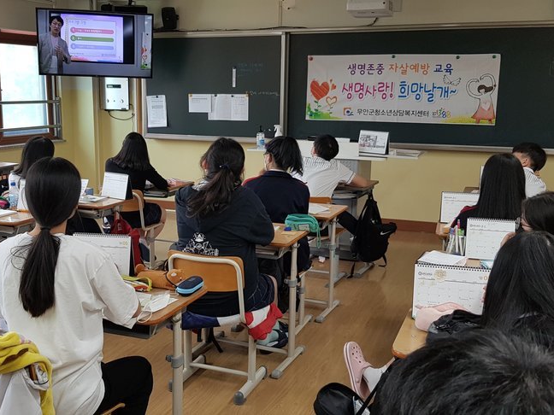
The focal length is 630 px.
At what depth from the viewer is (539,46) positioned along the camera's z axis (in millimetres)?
6400

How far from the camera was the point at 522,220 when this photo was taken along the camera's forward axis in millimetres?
2644

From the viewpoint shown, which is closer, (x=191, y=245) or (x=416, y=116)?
(x=191, y=245)

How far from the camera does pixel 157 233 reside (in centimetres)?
556

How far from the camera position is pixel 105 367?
2.25m

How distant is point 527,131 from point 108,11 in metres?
4.82

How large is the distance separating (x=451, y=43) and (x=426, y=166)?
1.30 metres

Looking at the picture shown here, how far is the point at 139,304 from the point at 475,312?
1208mm

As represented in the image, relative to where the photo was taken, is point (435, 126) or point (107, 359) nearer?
point (107, 359)

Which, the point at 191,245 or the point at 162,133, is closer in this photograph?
the point at 191,245

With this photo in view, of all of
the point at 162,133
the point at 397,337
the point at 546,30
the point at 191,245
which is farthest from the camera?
the point at 162,133

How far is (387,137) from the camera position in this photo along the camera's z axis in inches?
230

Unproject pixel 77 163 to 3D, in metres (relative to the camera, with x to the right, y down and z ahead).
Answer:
(-2.64, -0.58, 8.20)

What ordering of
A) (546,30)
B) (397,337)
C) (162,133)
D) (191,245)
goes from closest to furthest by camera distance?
(397,337)
(191,245)
(546,30)
(162,133)

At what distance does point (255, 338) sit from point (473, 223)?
3.96 ft

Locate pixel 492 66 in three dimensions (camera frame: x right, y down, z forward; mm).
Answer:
(2138, -1414, 6538)

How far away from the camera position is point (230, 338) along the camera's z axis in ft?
13.2

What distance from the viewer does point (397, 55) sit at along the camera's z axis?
6.78 meters

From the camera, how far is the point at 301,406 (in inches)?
126

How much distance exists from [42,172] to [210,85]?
563 centimetres

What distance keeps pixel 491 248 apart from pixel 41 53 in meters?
5.44

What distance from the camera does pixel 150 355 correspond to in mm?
3773

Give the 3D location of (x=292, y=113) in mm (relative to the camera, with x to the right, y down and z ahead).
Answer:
(177, -1081, 7292)
